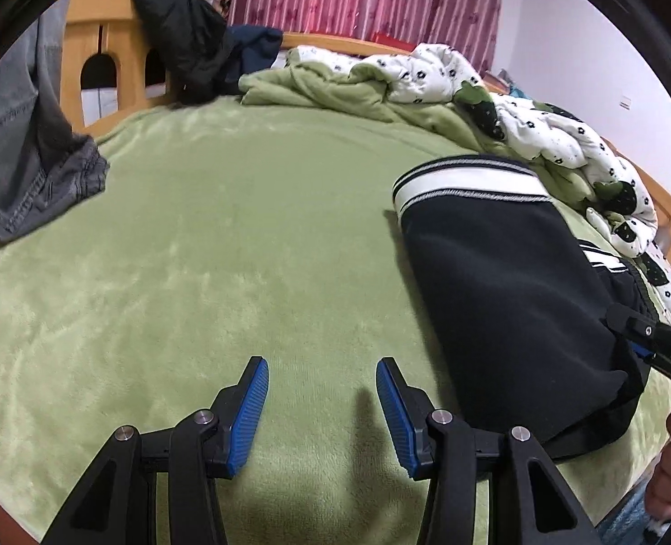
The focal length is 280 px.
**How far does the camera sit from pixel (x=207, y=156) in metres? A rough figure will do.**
0.34 m

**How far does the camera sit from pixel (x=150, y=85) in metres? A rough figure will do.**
0.56 m

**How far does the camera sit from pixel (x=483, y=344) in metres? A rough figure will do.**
0.14 m

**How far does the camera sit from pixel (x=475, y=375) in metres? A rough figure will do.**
0.13 m

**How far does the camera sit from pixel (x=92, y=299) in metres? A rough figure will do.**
0.14 m

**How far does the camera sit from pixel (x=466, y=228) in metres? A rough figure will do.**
0.20 m

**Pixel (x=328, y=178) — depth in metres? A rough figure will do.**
0.32 m

